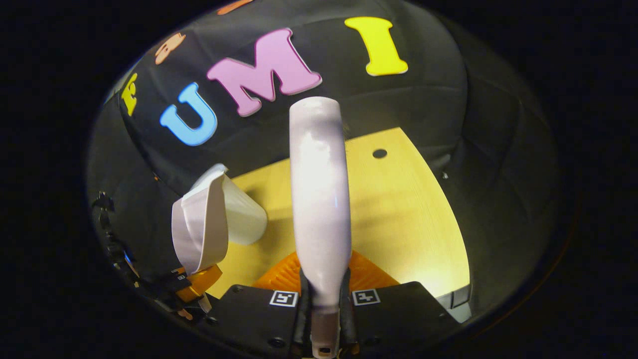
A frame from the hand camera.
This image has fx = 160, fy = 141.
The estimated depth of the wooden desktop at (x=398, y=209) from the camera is 12.9 inches.
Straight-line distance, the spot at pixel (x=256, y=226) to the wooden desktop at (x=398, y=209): 14.3 inches.
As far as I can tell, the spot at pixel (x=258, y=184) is 22.7 inches from the camera.
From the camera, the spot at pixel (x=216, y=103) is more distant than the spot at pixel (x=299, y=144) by 11.7 inches.
